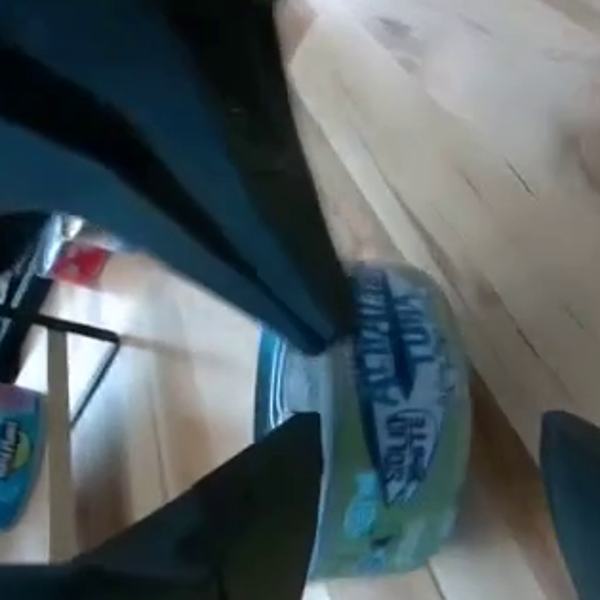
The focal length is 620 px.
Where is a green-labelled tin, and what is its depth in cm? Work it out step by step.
Position in the image: (385, 385)
Edge pixels: (353, 268), (372, 574)
Apparent span = √((372 - 353)² + (574 - 268)²) = 307 px
Physical span ≈ 6.9 cm
Distance from the camera = focal length × physical span / apparent span = 620 × 6.9 / 307 = 13.9 cm
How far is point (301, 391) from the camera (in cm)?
13.2
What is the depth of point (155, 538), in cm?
6.2
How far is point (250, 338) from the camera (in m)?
0.28
